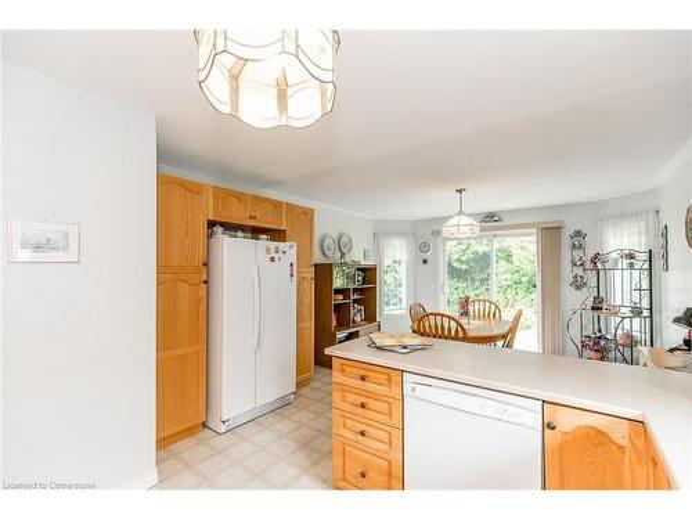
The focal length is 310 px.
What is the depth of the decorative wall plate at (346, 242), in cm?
513.1
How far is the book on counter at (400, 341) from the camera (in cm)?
187.5
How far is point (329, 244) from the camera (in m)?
4.840
